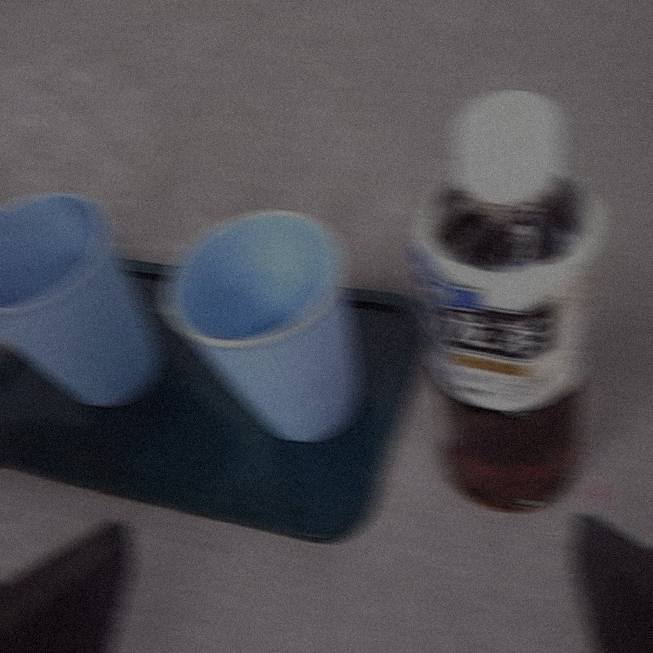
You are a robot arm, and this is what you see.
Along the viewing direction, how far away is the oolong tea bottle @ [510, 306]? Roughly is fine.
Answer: 23 cm.
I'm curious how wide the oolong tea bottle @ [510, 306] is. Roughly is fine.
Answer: 6 cm.
